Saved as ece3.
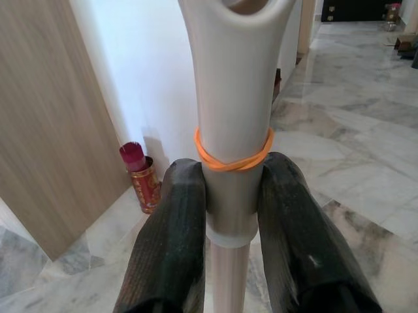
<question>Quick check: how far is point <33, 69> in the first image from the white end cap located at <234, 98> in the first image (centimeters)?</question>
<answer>93.6 cm</answer>
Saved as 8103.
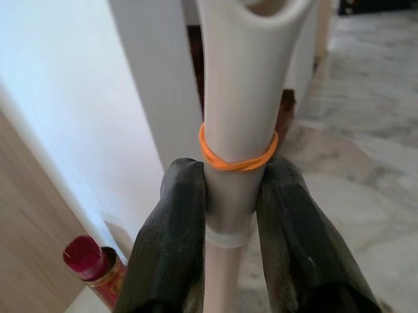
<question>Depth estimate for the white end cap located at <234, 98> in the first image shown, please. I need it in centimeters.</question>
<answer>6.5 cm</answer>
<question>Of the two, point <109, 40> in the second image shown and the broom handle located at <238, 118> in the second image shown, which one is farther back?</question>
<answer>point <109, 40> in the second image shown</answer>
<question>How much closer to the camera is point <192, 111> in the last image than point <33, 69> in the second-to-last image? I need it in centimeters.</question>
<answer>30.3 cm</answer>
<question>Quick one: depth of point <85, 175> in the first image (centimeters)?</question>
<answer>102.1 cm</answer>
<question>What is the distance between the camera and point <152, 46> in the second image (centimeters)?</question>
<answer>36.9 cm</answer>
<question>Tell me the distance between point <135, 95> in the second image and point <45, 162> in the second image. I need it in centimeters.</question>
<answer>46.8 cm</answer>
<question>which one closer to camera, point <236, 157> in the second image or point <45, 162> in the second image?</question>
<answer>point <236, 157> in the second image</answer>
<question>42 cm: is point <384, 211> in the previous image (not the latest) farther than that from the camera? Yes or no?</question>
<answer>yes</answer>
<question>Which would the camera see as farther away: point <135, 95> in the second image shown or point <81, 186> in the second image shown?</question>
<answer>point <81, 186> in the second image shown</answer>
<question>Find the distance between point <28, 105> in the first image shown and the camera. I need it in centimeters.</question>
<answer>80.3 cm</answer>
